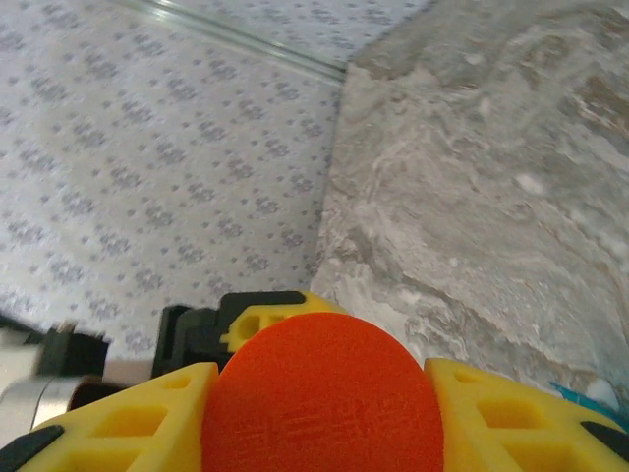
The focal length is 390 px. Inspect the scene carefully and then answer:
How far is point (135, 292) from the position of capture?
2.252 ft

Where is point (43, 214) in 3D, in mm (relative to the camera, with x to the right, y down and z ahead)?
(-445, -35, 621)

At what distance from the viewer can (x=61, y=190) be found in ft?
2.06

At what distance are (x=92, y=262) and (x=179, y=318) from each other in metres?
0.57

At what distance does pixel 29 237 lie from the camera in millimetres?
616

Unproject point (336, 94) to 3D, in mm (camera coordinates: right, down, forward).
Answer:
(44, -299, 809)

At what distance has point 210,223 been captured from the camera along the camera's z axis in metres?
0.73

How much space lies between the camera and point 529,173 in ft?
1.16

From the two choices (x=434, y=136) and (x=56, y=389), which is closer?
(x=56, y=389)

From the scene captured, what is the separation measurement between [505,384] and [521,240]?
31.5 centimetres

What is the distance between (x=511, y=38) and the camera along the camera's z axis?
39.5cm

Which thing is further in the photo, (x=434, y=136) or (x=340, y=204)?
(x=340, y=204)

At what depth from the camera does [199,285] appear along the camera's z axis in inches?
28.79

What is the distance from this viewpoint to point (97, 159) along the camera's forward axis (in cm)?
64.6

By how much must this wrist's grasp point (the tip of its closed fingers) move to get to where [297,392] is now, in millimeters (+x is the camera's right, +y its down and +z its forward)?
(-5, -5, -18)

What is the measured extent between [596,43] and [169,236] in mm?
653

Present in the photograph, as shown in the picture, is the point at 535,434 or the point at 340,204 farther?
the point at 340,204

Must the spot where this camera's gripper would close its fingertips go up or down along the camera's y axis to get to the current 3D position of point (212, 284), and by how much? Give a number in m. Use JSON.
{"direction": "down", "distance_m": 0.058}

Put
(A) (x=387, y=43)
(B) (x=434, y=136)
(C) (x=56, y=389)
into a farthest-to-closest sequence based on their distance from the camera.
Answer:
1. (A) (x=387, y=43)
2. (B) (x=434, y=136)
3. (C) (x=56, y=389)

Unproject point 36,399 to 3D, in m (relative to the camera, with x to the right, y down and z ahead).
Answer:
(-0.080, 0.047, 0.109)

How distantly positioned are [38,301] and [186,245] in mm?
250

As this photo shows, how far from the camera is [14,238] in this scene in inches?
23.94

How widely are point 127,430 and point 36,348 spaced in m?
0.09

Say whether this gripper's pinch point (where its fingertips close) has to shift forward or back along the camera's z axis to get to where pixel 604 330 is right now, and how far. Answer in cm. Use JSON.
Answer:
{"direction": "forward", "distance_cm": 18.5}

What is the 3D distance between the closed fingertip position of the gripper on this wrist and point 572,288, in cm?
29.3

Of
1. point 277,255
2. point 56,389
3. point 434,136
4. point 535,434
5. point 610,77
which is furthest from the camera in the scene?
point 277,255

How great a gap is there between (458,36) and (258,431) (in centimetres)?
52.1
